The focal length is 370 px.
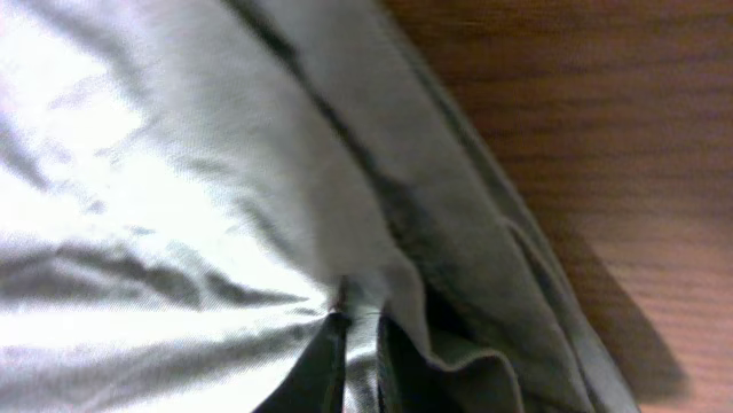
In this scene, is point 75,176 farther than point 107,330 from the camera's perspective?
No

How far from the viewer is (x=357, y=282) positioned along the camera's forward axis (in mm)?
87

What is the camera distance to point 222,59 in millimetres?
72

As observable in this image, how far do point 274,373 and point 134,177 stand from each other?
6.5 centimetres

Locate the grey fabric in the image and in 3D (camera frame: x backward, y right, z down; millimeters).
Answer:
(172,172), at (-85, -44, -7)

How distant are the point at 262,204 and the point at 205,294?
35mm

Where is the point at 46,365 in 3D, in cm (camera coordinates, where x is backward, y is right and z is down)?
(-12.7, -10.9, 5.5)

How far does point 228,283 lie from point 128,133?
0.141 ft

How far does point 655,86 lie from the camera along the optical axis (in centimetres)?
6.0

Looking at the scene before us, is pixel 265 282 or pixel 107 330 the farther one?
pixel 107 330

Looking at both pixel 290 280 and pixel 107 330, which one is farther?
pixel 107 330

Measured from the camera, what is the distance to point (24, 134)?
90 millimetres

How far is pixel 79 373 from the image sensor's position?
0.412ft

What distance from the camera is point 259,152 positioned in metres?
0.079

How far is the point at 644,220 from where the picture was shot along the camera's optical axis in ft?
0.231

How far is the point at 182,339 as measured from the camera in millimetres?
109

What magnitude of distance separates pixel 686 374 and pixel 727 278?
0.028 metres

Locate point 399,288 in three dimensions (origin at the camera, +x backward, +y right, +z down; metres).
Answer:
(-0.085, 0.008, 0.019)
